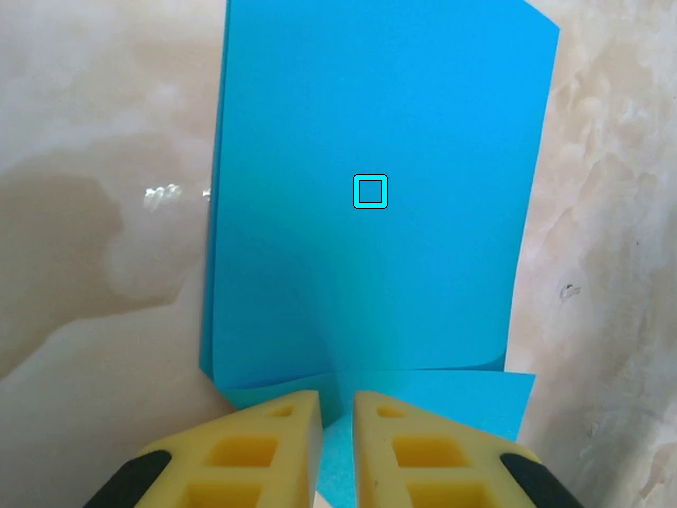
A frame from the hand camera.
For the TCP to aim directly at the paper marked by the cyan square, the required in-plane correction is 1 centimetre right and 4 centimetres up.
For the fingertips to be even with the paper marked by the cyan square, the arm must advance 2 centimetres.
